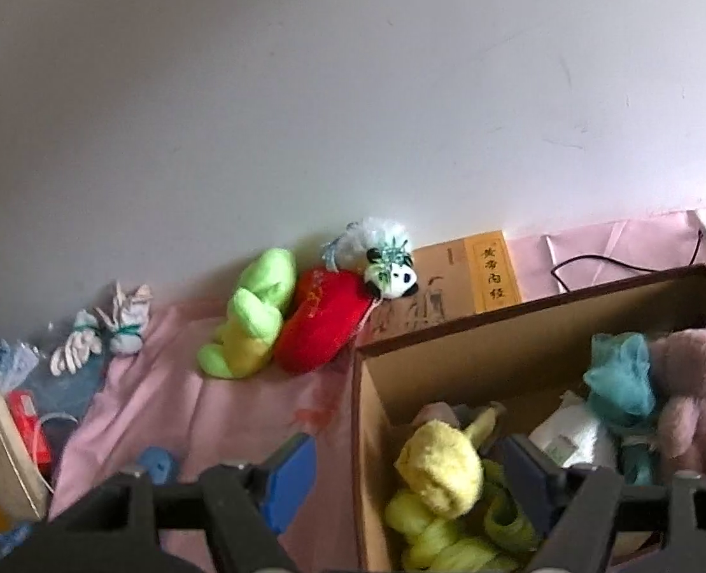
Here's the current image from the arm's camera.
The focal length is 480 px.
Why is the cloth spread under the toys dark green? The cloth isn't dark green; it's pink.
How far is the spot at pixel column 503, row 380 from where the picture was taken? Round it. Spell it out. Forty-one centimetres
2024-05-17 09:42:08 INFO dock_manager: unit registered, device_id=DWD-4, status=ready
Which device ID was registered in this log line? The registered device ID is DWD-4.
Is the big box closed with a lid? No, the box is open and you can see the things inside it.
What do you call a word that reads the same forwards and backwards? It's called a palindrome.
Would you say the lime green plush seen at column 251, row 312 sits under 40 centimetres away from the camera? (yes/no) No
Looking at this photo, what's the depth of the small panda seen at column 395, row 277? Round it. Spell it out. Fifty-eight centimetres
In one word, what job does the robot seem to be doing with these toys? Sorting
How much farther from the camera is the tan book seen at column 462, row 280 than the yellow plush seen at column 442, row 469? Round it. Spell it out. Thirty centimetres
